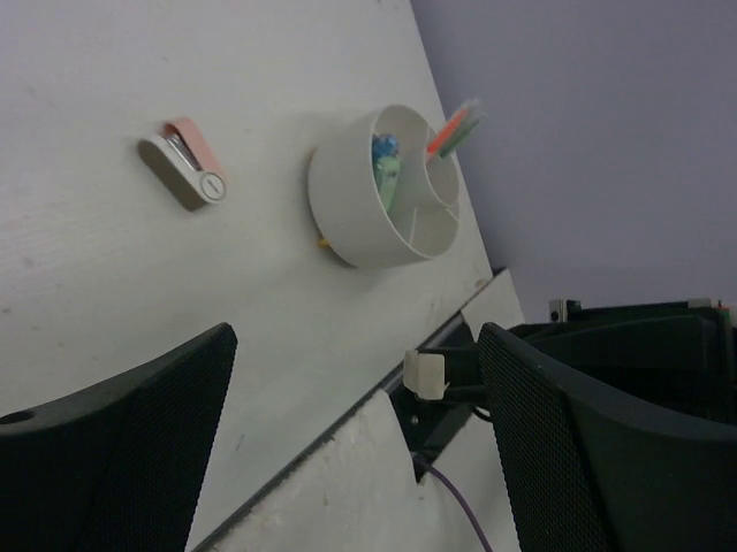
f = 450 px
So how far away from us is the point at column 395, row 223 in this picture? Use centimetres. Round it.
41 cm
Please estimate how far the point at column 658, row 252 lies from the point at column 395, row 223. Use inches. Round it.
18 in
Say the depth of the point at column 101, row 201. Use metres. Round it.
0.29 m
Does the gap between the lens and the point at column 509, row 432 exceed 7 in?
no
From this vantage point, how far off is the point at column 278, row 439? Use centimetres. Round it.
36 cm
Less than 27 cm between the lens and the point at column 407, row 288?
no
